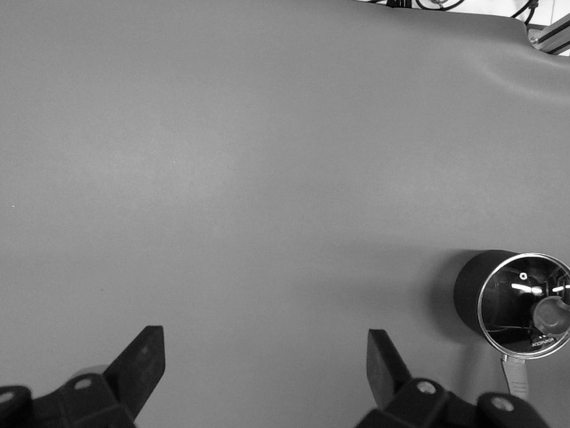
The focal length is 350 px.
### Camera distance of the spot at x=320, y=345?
0.622 metres.

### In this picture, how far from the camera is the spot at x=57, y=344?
0.606 metres.

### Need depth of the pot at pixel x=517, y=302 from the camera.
0.572 metres.

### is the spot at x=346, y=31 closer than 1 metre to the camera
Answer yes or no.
Yes.

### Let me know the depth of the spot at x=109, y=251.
0.603 metres.

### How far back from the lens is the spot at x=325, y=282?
0.619 metres.

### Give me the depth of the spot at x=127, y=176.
0.600 metres.

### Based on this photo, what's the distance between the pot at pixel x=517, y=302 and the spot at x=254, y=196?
0.479 metres.

